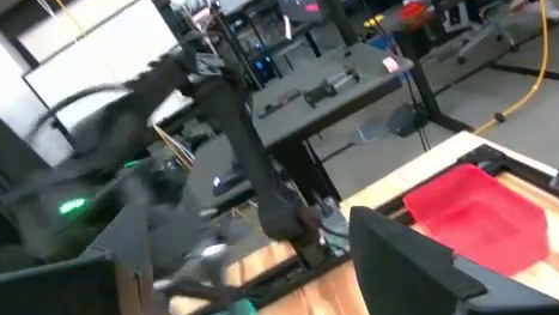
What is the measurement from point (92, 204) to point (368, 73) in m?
0.864

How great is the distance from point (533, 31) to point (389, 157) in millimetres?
1641

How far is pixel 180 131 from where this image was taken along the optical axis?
10.538 ft

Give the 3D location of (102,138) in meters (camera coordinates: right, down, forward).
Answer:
(-0.178, -0.019, 0.378)

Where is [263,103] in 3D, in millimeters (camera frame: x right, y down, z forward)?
(-56, -186, 1338)

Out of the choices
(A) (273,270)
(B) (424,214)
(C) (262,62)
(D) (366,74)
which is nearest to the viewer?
(B) (424,214)

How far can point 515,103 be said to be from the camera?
238.3cm

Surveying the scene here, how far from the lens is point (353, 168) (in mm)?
2636

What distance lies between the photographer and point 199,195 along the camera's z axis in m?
1.187

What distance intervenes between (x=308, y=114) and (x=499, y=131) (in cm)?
163.9

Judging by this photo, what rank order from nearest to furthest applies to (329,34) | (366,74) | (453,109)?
1. (366,74)
2. (453,109)
3. (329,34)

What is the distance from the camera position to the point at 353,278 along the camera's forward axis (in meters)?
0.668

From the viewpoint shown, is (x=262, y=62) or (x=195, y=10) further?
(x=262, y=62)

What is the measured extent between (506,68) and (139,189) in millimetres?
3046

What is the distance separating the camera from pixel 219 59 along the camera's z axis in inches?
23.10

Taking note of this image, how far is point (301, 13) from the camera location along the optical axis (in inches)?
43.81

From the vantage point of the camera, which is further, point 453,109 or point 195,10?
point 195,10

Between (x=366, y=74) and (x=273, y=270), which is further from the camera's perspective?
(x=366, y=74)

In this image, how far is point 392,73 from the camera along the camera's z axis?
979mm

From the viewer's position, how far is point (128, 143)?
38.5 cm

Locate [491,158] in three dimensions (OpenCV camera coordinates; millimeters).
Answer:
(376, 2, 711)

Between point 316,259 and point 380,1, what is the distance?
328.6cm

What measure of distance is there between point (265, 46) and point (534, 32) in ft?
6.876
